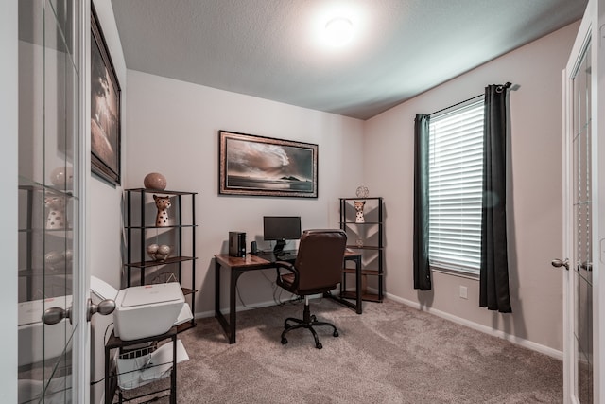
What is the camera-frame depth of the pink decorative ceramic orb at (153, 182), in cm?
261.3
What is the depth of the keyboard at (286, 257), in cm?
299.6
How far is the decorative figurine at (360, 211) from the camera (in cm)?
384.2
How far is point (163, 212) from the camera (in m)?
2.721
